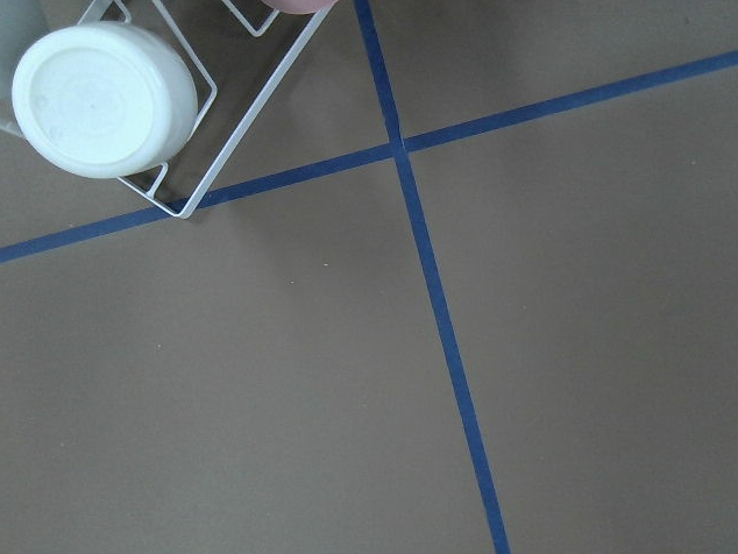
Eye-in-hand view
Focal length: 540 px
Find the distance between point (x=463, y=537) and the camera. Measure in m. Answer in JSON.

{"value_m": 0.369}

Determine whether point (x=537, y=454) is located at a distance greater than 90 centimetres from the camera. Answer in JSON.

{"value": false}

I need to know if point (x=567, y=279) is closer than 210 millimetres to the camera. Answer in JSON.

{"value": false}

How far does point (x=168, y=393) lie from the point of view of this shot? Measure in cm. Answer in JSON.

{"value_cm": 37.4}

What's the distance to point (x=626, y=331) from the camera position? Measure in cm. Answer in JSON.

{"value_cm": 36.3}

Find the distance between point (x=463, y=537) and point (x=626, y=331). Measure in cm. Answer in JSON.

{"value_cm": 17.8}

